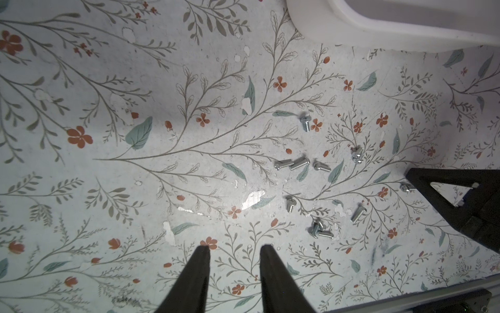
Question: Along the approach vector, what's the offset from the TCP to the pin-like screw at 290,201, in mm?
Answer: About 98 mm.

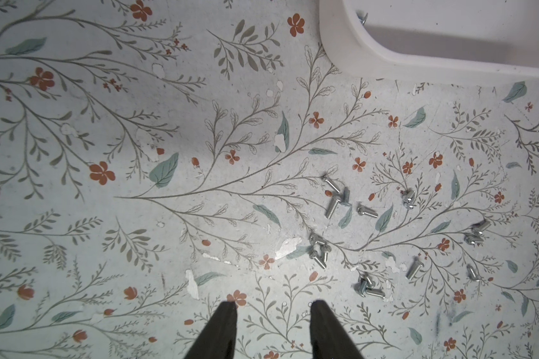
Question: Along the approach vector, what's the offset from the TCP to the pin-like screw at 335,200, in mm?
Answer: About 129 mm.

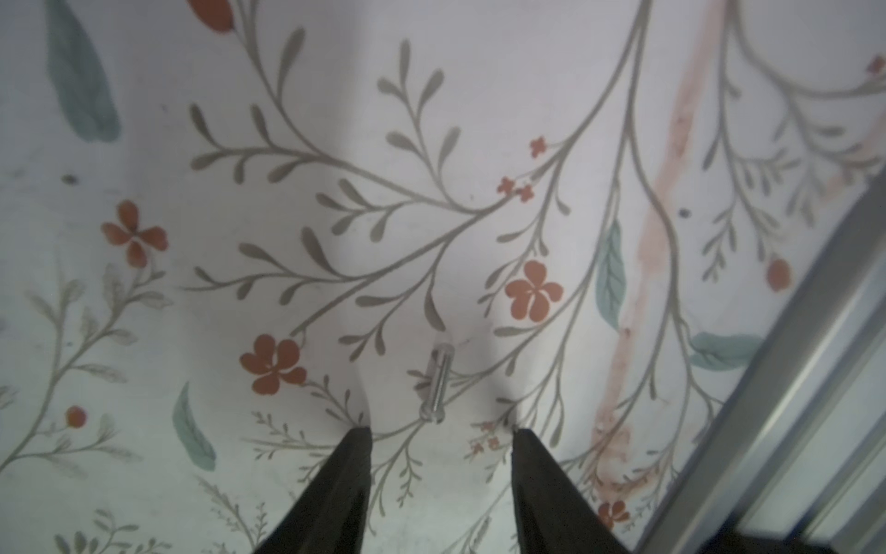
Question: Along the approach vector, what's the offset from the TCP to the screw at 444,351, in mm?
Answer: About 9 mm.

